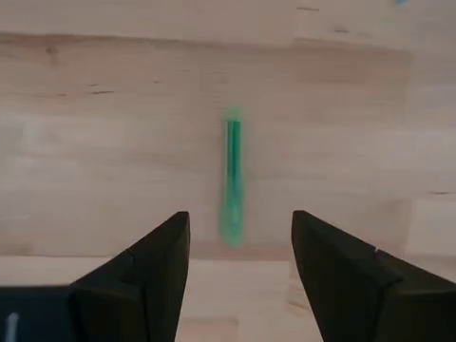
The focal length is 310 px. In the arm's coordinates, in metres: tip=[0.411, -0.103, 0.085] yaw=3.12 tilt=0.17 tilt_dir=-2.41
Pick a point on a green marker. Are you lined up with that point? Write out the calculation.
Green marker: pixel (232, 180)
Going straight down, the gripper lands at: (214, 171)
Error right in the picture ≈ 0.011 m
Error up in the picture ≈ -0.007 m
Picture right, in the arm's axes = (cos(yaw), sin(yaw)) = (cos(3.12), sin(3.12)) = (-1.000, 0.022)
Picture up, in the arm's axes = (-sin(yaw), cos(yaw)) = (-0.022, -1.000)
Move = error right × picture right + error up × picture up = 0.011 × (-1.000, 0.022) + (-0.007) × (-0.022, -1.000) = (-0.011, 0.007) m
Goal = tip + move = (0.411, -0.103) + (-0.011, 0.007) = (0.400, -0.096) m
Length of the move = √((-0.011)² + 0.007²) = 0.013 m
Lined up (within 0.02 m)? 0.013 < 0.02, so yes
